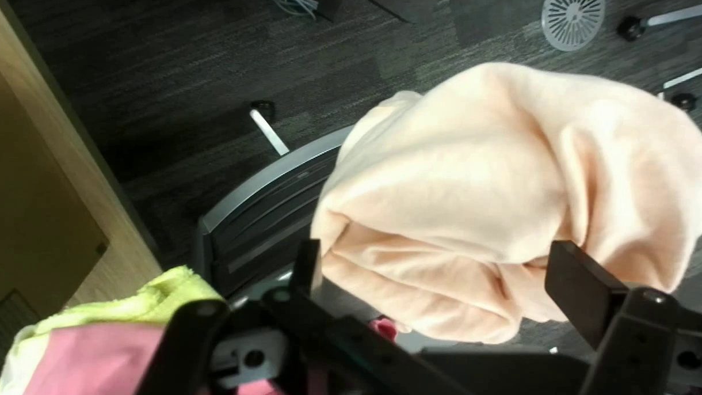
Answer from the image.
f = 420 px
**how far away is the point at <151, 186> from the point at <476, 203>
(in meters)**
1.250 m

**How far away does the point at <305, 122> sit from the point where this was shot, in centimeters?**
128.3 cm

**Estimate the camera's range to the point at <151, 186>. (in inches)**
49.1 in

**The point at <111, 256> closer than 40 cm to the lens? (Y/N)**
N

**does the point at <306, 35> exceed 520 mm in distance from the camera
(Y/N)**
Y

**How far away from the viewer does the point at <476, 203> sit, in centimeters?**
17.5 cm

